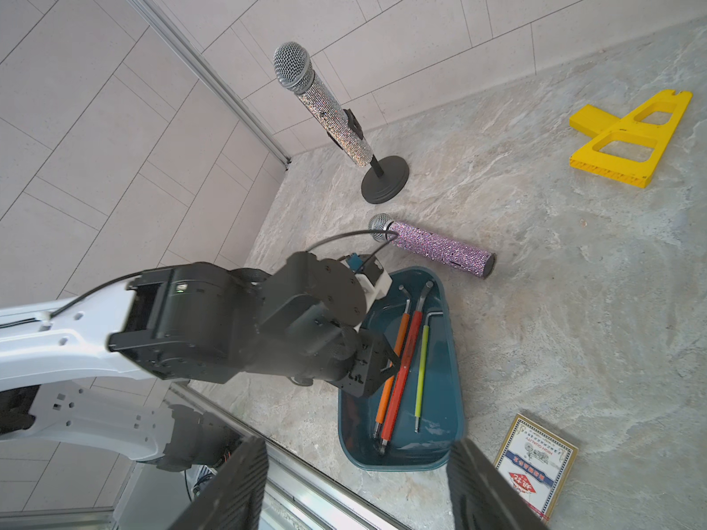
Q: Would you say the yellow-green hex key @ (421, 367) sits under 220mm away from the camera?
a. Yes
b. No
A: b.
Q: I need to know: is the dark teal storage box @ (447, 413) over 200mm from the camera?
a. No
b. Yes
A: b.
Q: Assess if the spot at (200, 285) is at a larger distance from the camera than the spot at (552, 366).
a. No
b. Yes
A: a.
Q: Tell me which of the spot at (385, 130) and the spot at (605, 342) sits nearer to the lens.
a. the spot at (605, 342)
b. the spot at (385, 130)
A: a.
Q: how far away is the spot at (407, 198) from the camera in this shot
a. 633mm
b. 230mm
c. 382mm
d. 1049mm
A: a.
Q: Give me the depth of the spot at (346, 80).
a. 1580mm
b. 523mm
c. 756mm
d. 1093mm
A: c.
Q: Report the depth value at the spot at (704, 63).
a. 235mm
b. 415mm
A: b.
